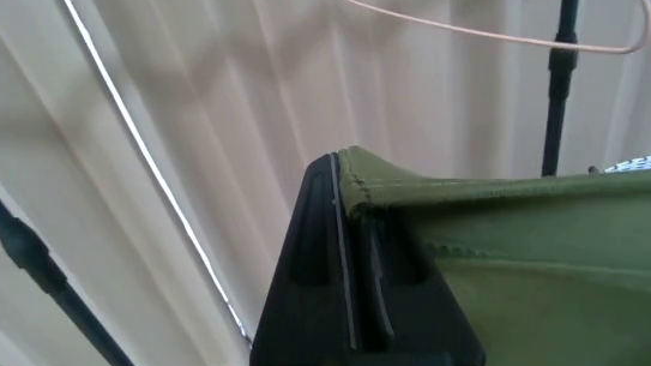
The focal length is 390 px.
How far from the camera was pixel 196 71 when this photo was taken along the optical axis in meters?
0.653

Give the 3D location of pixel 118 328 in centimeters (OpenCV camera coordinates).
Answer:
(-44.6, 31.2, 82.5)

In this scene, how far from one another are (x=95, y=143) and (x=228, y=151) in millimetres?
226

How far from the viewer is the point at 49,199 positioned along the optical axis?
66.1 centimetres

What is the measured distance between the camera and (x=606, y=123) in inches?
43.42

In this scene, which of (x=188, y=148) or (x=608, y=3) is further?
(x=608, y=3)

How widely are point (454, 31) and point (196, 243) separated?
66.7 centimetres

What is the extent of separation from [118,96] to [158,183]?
16.9 centimetres

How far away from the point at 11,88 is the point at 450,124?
81.5 centimetres

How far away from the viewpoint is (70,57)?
56.4cm

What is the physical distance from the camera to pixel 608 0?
2.919 ft

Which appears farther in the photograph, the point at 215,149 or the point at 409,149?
the point at 409,149

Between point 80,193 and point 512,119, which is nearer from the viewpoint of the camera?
point 80,193

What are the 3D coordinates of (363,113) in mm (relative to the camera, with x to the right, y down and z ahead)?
(75, -140, 793)

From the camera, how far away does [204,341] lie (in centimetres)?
97.8

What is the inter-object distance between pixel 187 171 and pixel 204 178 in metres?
0.039

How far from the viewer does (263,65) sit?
68.8cm

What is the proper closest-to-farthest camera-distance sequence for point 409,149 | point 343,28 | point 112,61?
point 112,61 → point 343,28 → point 409,149

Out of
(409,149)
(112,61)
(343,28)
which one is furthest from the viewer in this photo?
(409,149)

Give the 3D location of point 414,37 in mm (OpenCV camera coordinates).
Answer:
(168, -277, 755)

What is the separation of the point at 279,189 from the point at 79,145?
365 millimetres

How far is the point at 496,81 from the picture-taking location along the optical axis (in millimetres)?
875

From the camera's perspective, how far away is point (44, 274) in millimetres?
420
